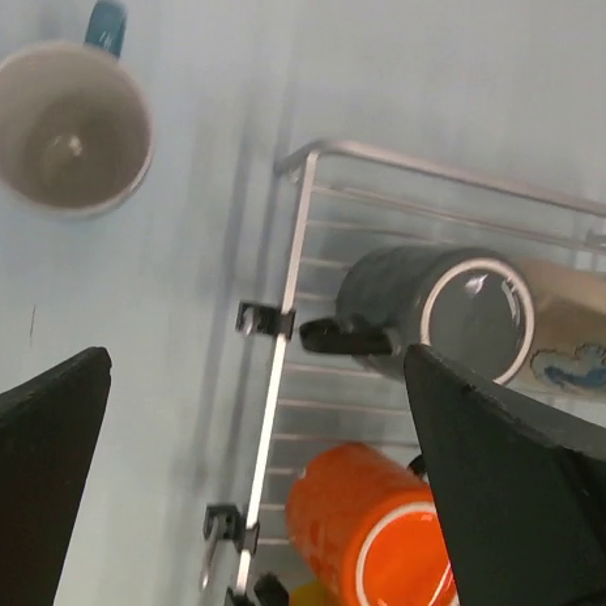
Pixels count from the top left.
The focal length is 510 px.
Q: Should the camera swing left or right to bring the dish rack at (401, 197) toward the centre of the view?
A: right
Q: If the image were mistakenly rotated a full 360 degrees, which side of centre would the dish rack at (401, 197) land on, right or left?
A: right
